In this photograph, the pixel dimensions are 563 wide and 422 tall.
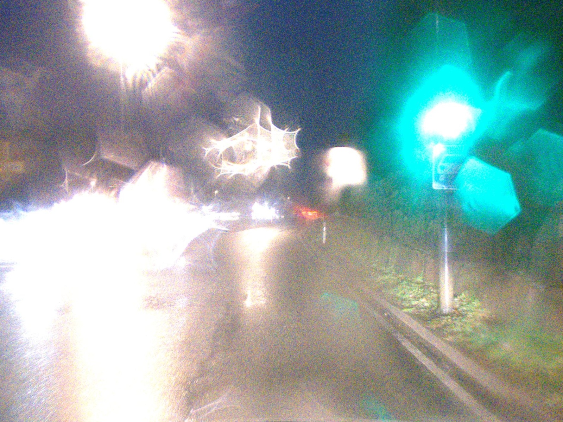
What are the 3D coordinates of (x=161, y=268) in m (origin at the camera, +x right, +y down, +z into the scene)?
(-3.49, 1.58, 16.49)

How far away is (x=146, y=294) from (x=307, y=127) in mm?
13196

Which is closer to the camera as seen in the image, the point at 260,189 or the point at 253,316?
the point at 253,316

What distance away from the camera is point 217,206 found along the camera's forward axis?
6833 centimetres

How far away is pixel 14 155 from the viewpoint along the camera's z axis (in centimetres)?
1697

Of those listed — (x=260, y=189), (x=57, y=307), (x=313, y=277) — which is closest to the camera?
(x=57, y=307)

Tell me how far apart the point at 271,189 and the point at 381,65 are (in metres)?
61.1

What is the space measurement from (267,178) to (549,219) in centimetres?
6284

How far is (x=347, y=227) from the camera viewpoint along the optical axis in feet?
75.1

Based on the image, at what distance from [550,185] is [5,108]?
15.6m

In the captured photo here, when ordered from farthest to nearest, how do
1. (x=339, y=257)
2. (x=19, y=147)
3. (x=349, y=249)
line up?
1. (x=349, y=249)
2. (x=339, y=257)
3. (x=19, y=147)

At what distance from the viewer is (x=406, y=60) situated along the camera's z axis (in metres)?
7.96

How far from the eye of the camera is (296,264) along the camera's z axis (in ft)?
59.3

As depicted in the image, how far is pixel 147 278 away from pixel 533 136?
31.5 ft

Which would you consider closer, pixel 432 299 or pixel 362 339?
pixel 362 339

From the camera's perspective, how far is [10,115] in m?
16.9

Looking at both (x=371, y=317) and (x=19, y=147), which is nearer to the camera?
(x=371, y=317)

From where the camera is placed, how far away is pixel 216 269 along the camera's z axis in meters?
15.7

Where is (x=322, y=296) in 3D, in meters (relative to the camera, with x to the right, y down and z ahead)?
(0.79, 1.56, 10.80)

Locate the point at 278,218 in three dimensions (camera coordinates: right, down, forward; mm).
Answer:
(-299, 895, 69021)

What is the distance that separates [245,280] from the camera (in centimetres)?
1366

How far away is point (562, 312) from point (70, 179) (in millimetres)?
15202

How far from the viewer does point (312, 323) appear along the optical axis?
8.21 m
